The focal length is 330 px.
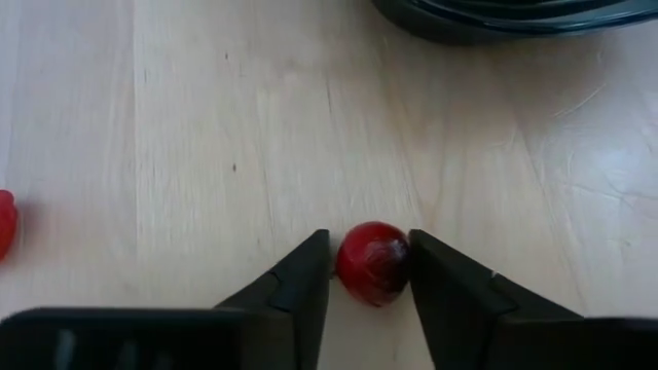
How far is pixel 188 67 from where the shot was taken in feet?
0.453

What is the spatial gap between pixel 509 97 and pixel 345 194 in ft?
0.258

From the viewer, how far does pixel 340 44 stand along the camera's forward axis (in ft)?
0.463

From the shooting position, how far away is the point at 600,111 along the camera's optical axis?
5.23 inches

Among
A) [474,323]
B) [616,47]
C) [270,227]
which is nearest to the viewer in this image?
[474,323]

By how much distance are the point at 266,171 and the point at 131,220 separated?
0.172 ft

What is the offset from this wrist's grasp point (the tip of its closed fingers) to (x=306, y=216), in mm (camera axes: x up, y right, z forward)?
(9, -19, 12)

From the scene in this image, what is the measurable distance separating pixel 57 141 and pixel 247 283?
0.095m

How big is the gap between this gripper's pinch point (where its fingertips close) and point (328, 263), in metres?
0.013

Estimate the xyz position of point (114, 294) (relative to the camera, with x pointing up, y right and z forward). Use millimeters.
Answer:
(-37, -75, 114)

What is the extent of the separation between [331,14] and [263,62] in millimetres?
37

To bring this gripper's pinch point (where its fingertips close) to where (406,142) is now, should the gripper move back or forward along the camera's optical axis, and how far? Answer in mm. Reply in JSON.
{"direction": "forward", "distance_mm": 20}

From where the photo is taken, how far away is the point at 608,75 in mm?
137

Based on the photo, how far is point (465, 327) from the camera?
6.5 centimetres

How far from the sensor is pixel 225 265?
117 mm

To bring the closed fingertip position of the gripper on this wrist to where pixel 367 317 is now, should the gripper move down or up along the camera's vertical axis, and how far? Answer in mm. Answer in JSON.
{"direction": "down", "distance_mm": 24}

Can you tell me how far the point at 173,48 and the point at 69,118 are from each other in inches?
1.96

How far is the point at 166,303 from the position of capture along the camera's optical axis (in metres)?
0.113

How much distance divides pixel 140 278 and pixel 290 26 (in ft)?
0.382

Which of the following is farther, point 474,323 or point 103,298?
point 103,298

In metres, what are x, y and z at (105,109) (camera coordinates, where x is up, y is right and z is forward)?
(0.032, -0.091, 0.133)

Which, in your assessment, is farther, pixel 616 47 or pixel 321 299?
pixel 616 47

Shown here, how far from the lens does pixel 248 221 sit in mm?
121

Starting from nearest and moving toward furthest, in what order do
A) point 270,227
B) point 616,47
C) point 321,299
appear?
point 321,299 → point 270,227 → point 616,47

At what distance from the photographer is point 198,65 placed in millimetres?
138

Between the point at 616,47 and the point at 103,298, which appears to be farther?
the point at 616,47

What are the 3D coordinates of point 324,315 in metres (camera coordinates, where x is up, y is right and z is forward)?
(-0.039, -0.002, 0.103)
